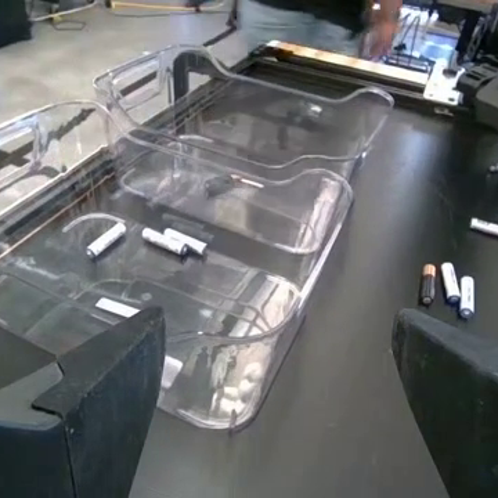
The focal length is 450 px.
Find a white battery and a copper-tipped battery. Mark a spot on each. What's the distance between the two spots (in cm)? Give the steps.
White battery: pixel (112, 235), depth ≈ 37.8 cm
Copper-tipped battery: pixel (428, 274), depth ≈ 38.2 cm
Gap in the image plane ≈ 27.0 cm
Depth gap = 38.2 − 37.8 = 0.4 cm
Distance = √(gap in the image plane² + depth gap²) = √(27.0² + 0.4²) = 27.0 cm
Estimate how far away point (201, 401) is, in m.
0.279
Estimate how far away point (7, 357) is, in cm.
29.6
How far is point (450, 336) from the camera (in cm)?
8.7
